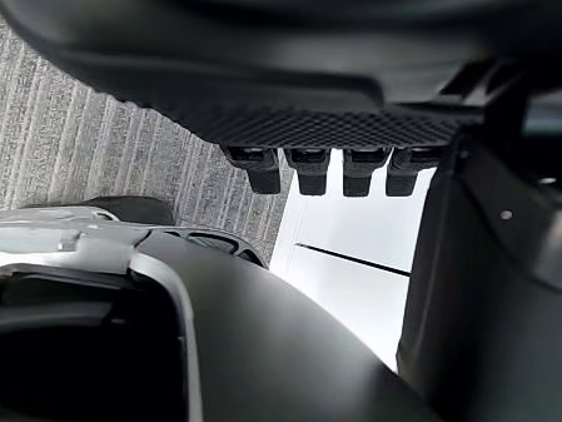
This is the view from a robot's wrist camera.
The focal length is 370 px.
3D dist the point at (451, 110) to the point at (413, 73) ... 1.2 centimeters
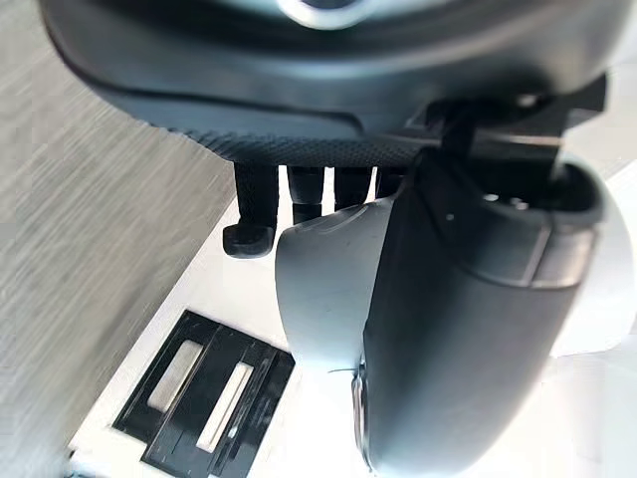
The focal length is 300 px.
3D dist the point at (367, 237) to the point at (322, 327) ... 3.5 centimeters
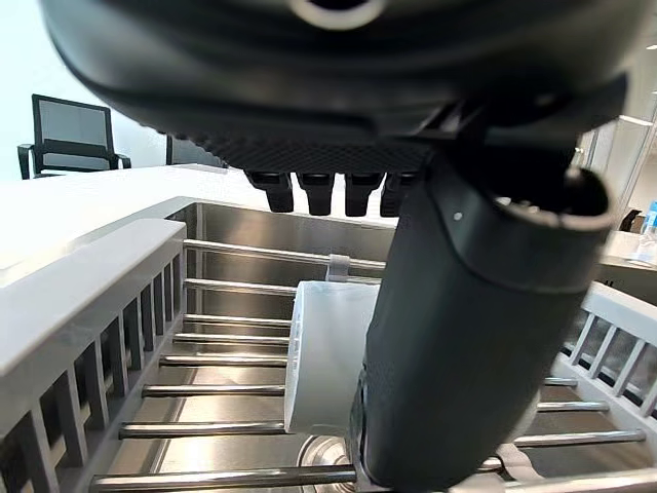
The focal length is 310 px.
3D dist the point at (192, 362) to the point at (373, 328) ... 16.1 centimeters
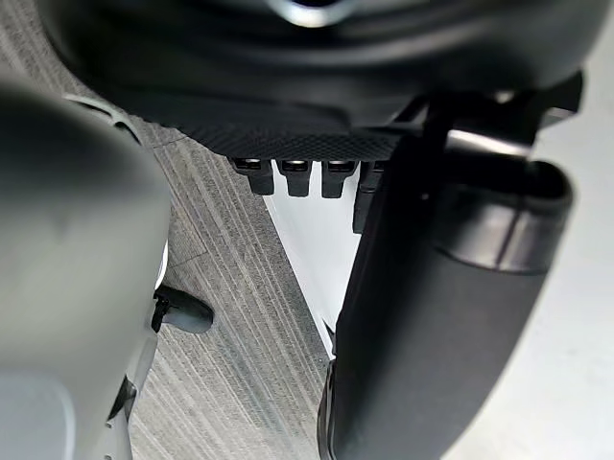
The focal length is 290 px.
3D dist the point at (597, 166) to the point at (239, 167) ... 12.4 centimeters
